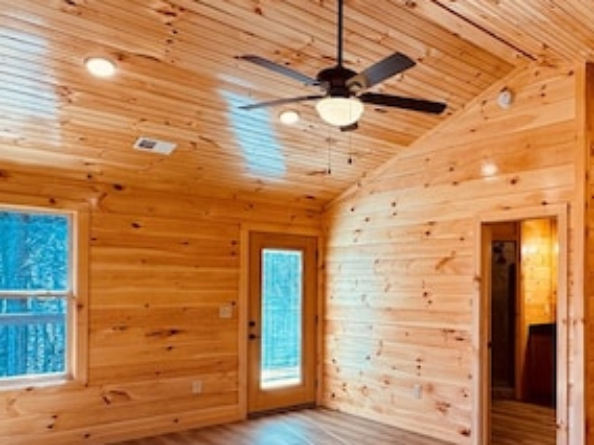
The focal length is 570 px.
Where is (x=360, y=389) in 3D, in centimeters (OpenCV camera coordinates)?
(73, 186, 610)

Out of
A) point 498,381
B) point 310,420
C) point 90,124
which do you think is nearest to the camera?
point 90,124

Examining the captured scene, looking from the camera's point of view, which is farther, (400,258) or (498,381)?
(498,381)

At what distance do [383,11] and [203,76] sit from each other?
1.37 metres

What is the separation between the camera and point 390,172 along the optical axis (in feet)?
19.6

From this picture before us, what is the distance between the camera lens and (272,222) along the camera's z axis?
6715mm

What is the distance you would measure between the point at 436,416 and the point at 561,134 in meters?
2.80

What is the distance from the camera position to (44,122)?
4874mm

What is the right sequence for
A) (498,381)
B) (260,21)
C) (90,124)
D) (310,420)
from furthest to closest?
1. (498,381)
2. (310,420)
3. (90,124)
4. (260,21)

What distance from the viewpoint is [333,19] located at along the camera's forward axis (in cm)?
391

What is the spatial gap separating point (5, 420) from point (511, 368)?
580cm

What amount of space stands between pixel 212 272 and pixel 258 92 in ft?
7.82

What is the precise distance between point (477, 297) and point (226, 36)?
286 cm

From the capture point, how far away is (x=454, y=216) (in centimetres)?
512

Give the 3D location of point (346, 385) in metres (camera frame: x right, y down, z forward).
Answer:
(0.59, 1.88, 6.34)

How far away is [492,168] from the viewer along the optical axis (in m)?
4.78

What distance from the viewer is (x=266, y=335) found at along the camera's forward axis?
21.7 feet

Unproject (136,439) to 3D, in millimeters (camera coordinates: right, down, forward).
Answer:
(-1460, 2109, 5691)

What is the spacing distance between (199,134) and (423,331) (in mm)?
2678

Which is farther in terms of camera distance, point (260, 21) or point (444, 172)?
point (444, 172)

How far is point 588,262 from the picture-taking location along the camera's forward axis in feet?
12.8

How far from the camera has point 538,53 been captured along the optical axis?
4.09 meters
